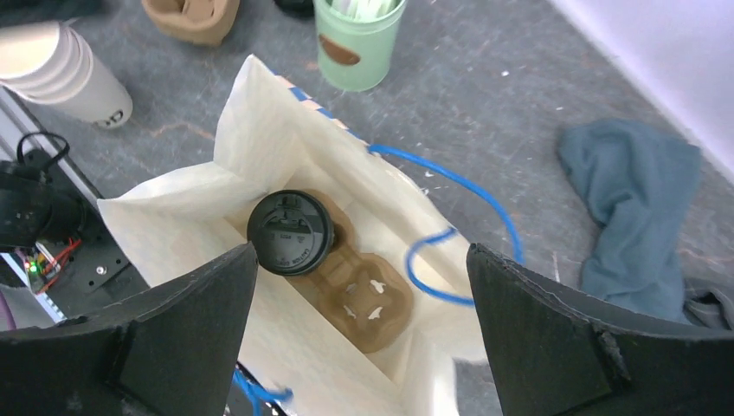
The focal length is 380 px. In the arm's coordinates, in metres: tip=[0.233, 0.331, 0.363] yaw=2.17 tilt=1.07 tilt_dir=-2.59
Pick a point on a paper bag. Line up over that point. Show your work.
Paper bag: at (260, 113)
Going straight down, the gripper lands at: (341, 268)
Error right in the image ≈ -0.064 m
Error up in the image ≈ 0.104 m
Image right, in the arm's axes = (cos(yaw), sin(yaw)) = (cos(2.17), sin(2.17)) = (-0.564, 0.826)
Image up, in the arm's axes = (-sin(yaw), cos(yaw)) = (-0.826, -0.564)
Move = error right * image right + error up * image up = -0.064 * (-0.564, 0.826) + 0.104 * (-0.826, -0.564) = (-0.050, -0.112) m
Goal = tip + move = (0.233, 0.331) + (-0.050, -0.112) = (0.183, 0.219) m
Length of the move = sqrt((-0.050)^2 + (-0.112)^2) = 0.123 m
Lined up before the move (within 0.02 m)? 0.123 >= 0.02, so no
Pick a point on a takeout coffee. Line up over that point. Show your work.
Takeout coffee: at (289, 231)
Going straight down, the gripper lands at: (341, 268)
Error right in the image ≈ -0.055 m
Error up in the image ≈ 0.035 m
Image right, in the arm's axes = (cos(yaw), sin(yaw)) = (cos(2.17), sin(2.17)) = (-0.564, 0.826)
Image up, in the arm's axes = (-sin(yaw), cos(yaw)) = (-0.826, -0.564)
Move = error right * image right + error up * image up = -0.055 * (-0.564, 0.826) + 0.035 * (-0.826, -0.564) = (0.002, -0.065) m
Goal = tip + move = (0.233, 0.331) + (0.002, -0.065) = (0.235, 0.266) m
Length of the move = sqrt(0.002^2 + (-0.065)^2) = 0.065 m
Lined up before the move (within 0.02 m)? 0.065 >= 0.02, so no
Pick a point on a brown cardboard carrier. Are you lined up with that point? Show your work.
Brown cardboard carrier: at (368, 304)
Going straight down, the gripper lands at: (341, 268)
Error right in the image ≈ 0.037 m
Error up in the image ≈ -0.046 m
Image right, in the arm's axes = (cos(yaw), sin(yaw)) = (cos(2.17), sin(2.17)) = (-0.564, 0.826)
Image up, in the arm's axes = (-sin(yaw), cos(yaw)) = (-0.826, -0.564)
Move = error right * image right + error up * image up = 0.037 * (-0.564, 0.826) + (-0.046) * (-0.826, -0.564) = (0.017, 0.057) m
Goal = tip + move = (0.233, 0.331) + (0.017, 0.057) = (0.250, 0.388) m
Length of the move = sqrt(0.017^2 + 0.057^2) = 0.059 m
Lined up (within 0.02 m)? 0.059 >= 0.02, so no
